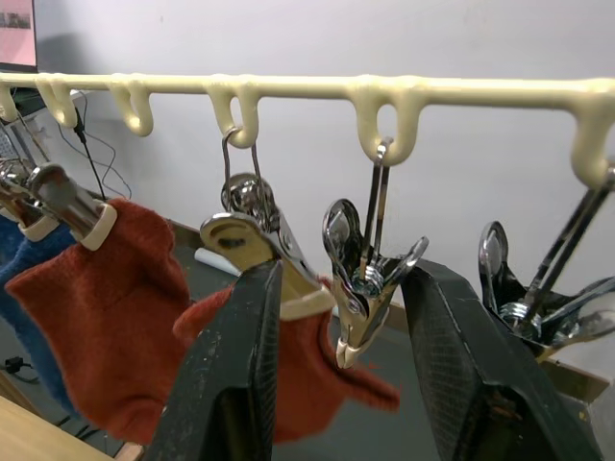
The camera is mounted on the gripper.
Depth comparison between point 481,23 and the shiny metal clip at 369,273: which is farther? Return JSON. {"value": "point 481,23"}
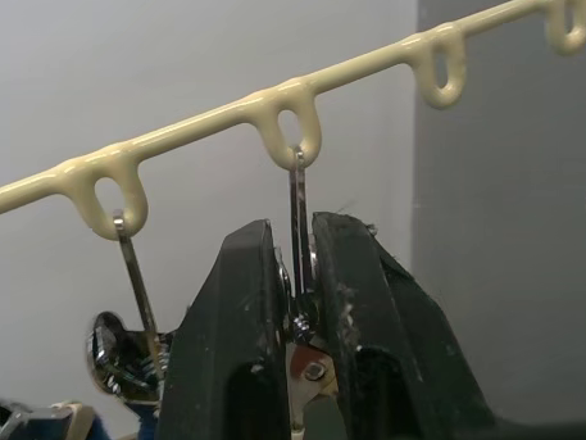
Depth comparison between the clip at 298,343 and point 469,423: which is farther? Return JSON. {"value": "clip at 298,343"}
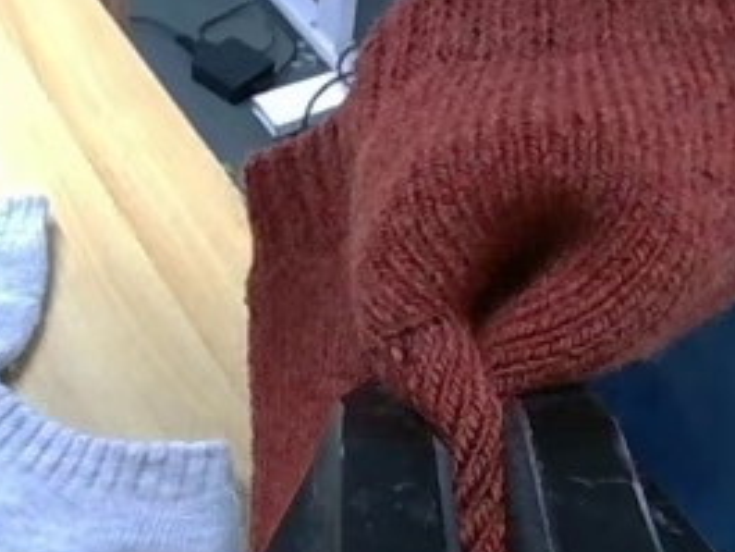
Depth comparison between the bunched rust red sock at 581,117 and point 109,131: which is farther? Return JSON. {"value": "point 109,131"}
